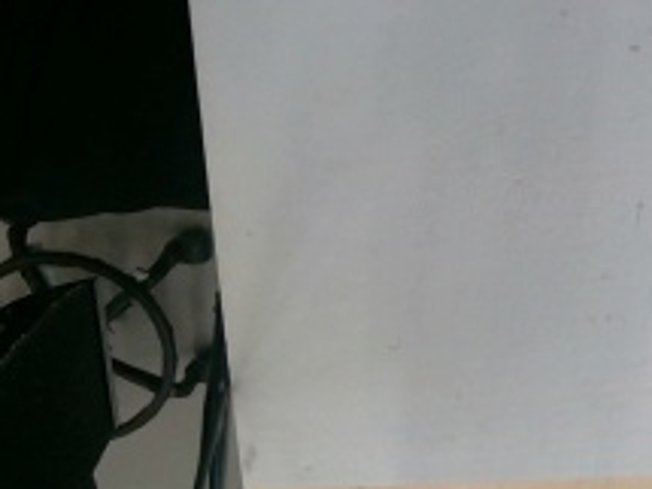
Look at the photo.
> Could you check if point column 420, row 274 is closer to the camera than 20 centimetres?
no
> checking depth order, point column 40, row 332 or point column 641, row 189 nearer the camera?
point column 40, row 332
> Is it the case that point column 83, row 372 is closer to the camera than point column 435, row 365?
yes
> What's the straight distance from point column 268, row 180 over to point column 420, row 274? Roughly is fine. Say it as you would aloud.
ten centimetres
